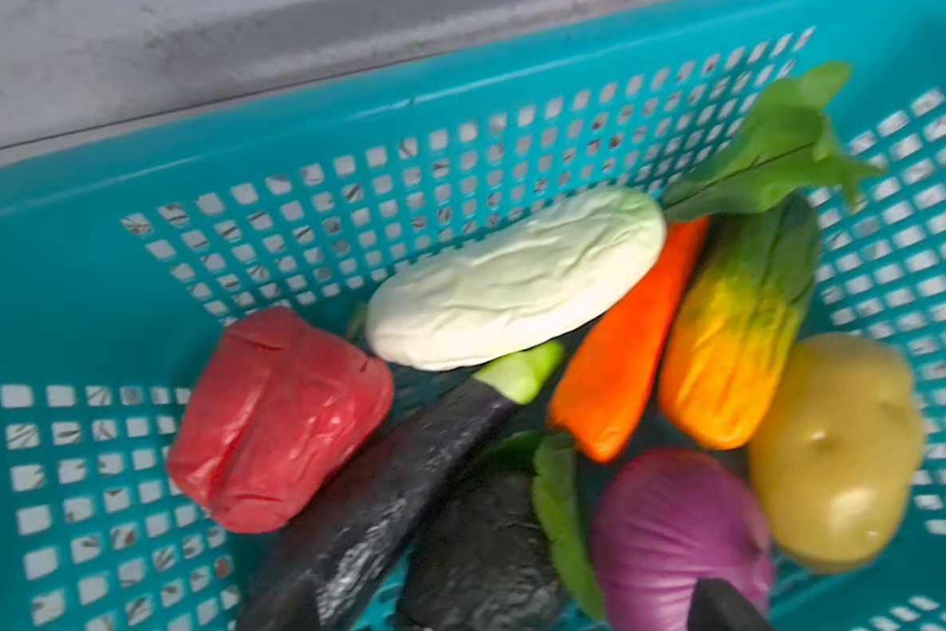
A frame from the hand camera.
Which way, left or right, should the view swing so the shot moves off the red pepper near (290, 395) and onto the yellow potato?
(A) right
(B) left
A
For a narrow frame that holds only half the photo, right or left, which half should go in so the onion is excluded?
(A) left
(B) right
A
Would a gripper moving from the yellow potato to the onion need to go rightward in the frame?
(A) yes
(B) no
B
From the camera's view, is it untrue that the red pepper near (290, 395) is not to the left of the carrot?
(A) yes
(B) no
A
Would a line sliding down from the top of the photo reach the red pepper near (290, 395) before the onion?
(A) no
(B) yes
B
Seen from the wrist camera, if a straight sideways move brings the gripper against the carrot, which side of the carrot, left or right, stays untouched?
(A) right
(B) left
A
